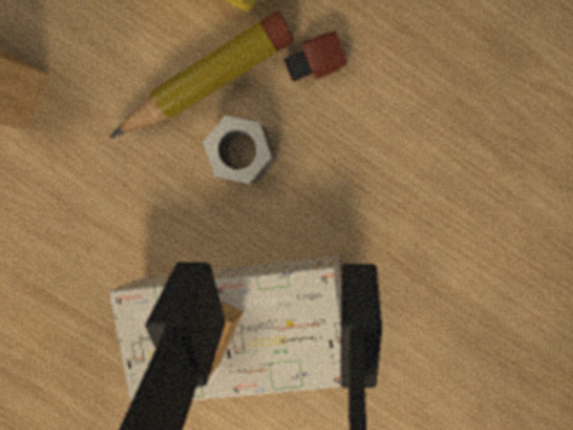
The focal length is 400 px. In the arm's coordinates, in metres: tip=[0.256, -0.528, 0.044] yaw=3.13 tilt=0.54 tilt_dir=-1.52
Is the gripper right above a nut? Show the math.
Nut: pixel (224, 141)
Going straight down, the gripper lands at: (320, 242)
Error right in the picture ≈ -0.052 m
Error up in the picture ≈ 0.056 m
Picture right, in the arm's axes = (cos(yaw), sin(yaw)) = (cos(3.13), sin(3.13)) = (-1.000, 0.012)
Picture up, in the arm's axes = (-sin(yaw), cos(yaw)) = (-0.012, -1.000)
Move = error right × picture right + error up × picture up = -0.052 × (-1.000, 0.012) + 0.056 × (-0.012, -1.000) = (0.051, -0.057) m
Goal = tip + move = (0.256, -0.528) + (0.051, -0.057) = (0.307, -0.585) m
Length of the move = √(0.051² + (-0.057)²) = 0.076 m
Lined up (within 0.02 m)? 0.076 ≥ 0.02, so no
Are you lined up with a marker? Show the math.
Marker: pixel (212, 73)
Going straight down, the gripper lands at: (320, 242)
Error right in the picture ≈ -0.055 m
Error up in the picture ≈ 0.090 m
Picture right, in the arm's axes = (cos(yaw), sin(yaw)) = (cos(3.13), sin(3.13)) = (-1.000, 0.012)
Picture up, in the arm's axes = (-sin(yaw), cos(yaw)) = (-0.012, -1.000)
Move = error right × picture right + error up × picture up = -0.055 × (-1.000, 0.012) + 0.090 × (-0.012, -1.000) = (0.054, -0.091) m
Goal = tip + move = (0.256, -0.528) + (0.054, -0.091) = (0.310, -0.619) m
Length of the move = √(0.054² + (-0.091)²) = 0.106 m
Lined up (within 0.02 m)? 0.106 ≥ 0.02, so no
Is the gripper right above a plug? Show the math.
Plug: pixel (317, 58)
Going straight down, the gripper lands at: (320, 242)
Error right in the picture ≈ 0.000 m
Error up in the picture ≈ 0.099 m
Picture right, in the arm's axes = (cos(yaw), sin(yaw)) = (cos(3.13), sin(3.13)) = (-1.000, 0.012)
Picture up, in the arm's axes = (-sin(yaw), cos(yaw)) = (-0.012, -1.000)
Move = error right × picture right + error up × picture up = 0.000 × (-1.000, 0.012) + 0.099 × (-0.012, -1.000) = (-0.001, -0.099) m
Goal = tip + move = (0.256, -0.528) + (-0.001, -0.099) = (0.255, -0.627) m
Length of the move = √((-0.001)² + (-0.099)²) = 0.099 m
Lined up (within 0.02 m)? 0.099 ≥ 0.02, so no
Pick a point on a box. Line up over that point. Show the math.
Box: pixel (265, 335)
Going straight down, the gripper lands at: (320, 242)
Error right in the picture ≈ -0.024 m
Error up in the picture ≈ -0.043 m
Picture right, in the arm's axes = (cos(yaw), sin(yaw)) = (cos(3.13), sin(3.13)) = (-1.000, 0.012)
Picture up, in the arm's axes = (-sin(yaw), cos(yaw)) = (-0.012, -1.000)
Move = error right × picture right + error up × picture up = -0.024 × (-1.000, 0.012) + (-0.043) × (-0.012, -1.000) = (0.025, 0.043) m
Goal = tip + move = (0.256, -0.528) + (0.025, 0.043) = (0.281, -0.485) m
Length of the move = √(0.025² + 0.043²) = 0.050 m
Lined up to begin with (within 0.02 m)? 0.050 ≥ 0.02, so no
